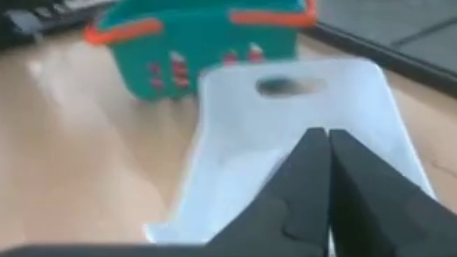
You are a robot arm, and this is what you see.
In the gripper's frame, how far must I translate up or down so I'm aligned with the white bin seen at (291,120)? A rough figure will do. down 5 inches
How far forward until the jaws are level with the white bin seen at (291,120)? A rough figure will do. about 10 inches
